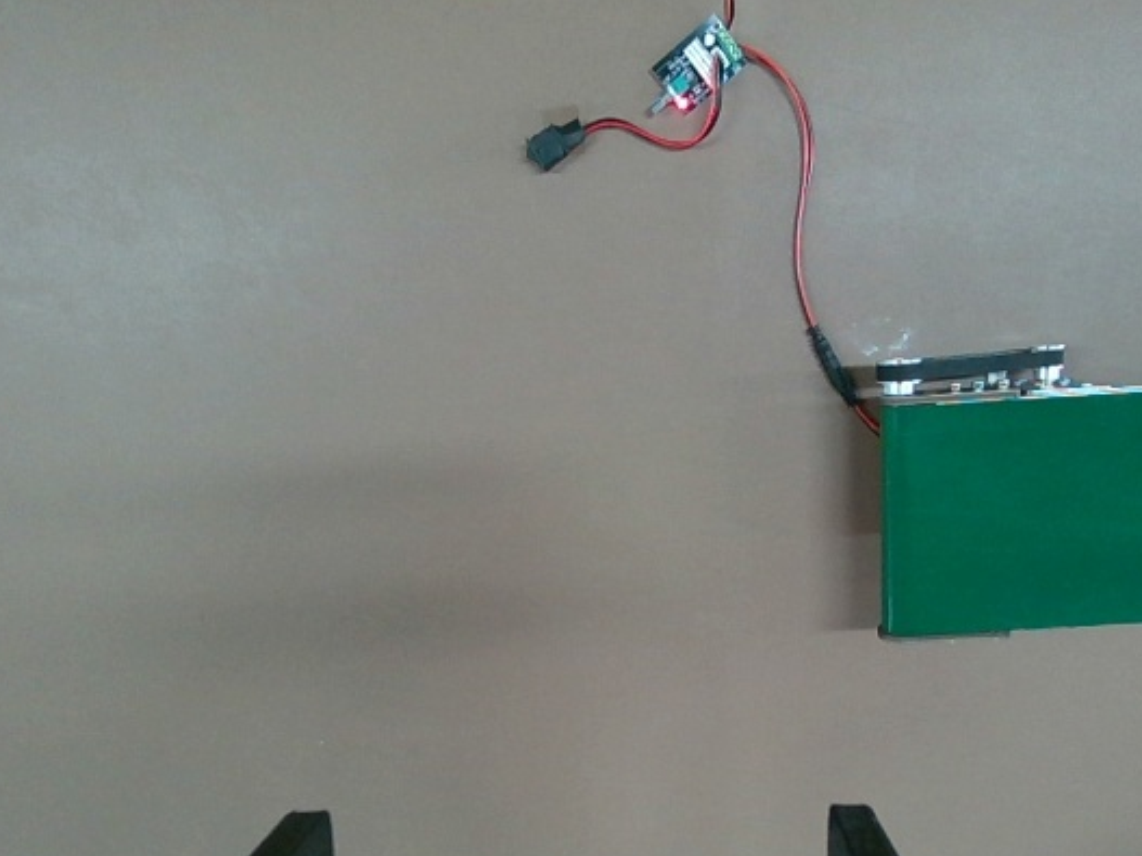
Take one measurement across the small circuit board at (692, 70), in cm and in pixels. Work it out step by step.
Actual span ~ 6.3 cm
Opposite edges: (651, 106), (732, 37)
Span in the image = sqrt((732 - 651)**2 + (106 - 37)**2) = 106 px
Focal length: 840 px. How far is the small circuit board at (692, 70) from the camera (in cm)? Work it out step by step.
Distance from the camera = focal length * actual span / span in the image = 840 * 6.3 / 106 = 49.9 cm
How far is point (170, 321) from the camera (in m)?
0.575
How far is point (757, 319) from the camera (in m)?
0.562
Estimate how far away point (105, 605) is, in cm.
62.9
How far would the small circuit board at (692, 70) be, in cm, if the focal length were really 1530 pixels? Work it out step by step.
Distance from the camera = focal length * actual span / span in the image = 1530 * 6.3 / 106 = 90.9 cm
